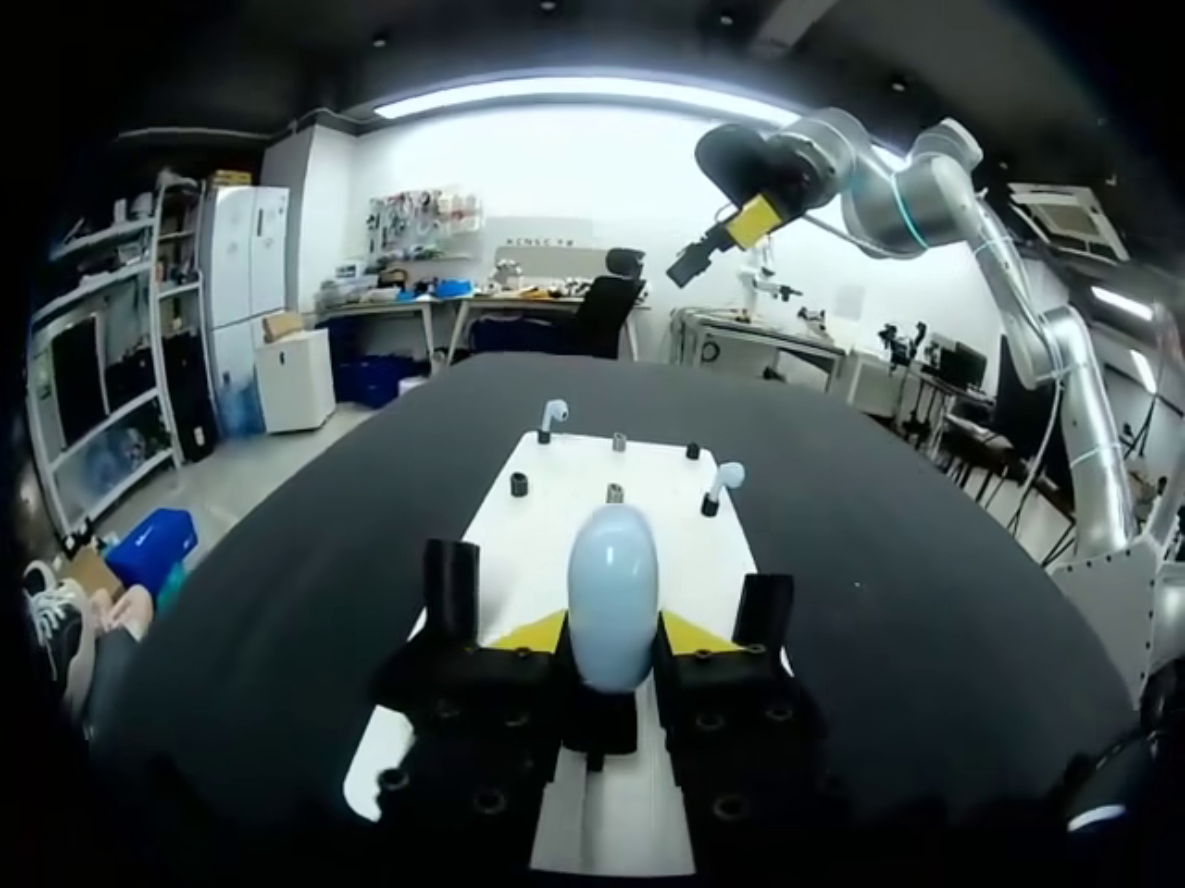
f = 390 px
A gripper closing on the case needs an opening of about 2.3 cm.
